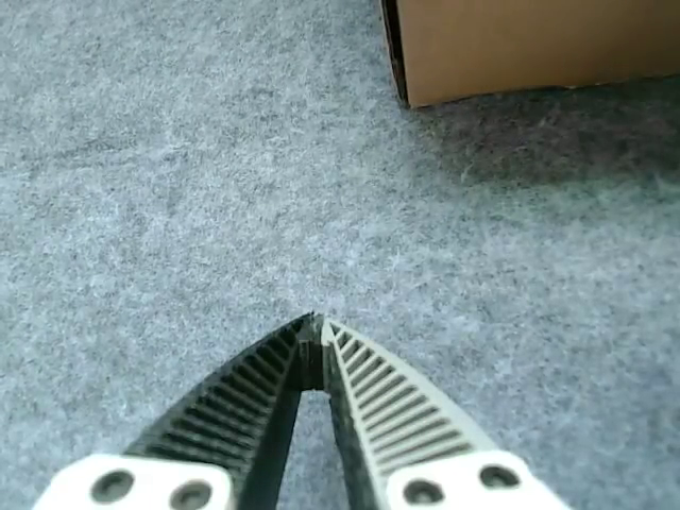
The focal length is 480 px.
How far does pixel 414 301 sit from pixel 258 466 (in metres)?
0.064

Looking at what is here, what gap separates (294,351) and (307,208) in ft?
0.161

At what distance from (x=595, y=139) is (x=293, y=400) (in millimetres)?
108

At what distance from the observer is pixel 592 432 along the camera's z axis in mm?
119

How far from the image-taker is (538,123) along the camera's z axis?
0.140 metres

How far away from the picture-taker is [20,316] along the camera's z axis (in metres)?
0.153

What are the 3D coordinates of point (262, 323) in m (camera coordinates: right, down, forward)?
(-0.020, 0.021, 0.137)

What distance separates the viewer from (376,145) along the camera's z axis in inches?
5.71

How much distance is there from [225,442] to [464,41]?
0.356 ft

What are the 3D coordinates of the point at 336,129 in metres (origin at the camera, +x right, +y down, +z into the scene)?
(0.001, -0.037, 0.148)

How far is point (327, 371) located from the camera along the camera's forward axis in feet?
0.367

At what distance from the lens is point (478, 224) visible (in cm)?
13.5

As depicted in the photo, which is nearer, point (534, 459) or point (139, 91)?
point (534, 459)

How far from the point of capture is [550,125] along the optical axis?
13.9 cm

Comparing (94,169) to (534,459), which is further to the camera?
(94,169)

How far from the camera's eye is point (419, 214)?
13.8 centimetres

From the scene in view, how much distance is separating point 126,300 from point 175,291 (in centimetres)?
1.6

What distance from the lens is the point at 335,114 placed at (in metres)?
0.150

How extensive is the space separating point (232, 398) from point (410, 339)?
0.179 feet

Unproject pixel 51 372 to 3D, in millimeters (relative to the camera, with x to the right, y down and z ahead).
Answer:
(-85, 37, 146)
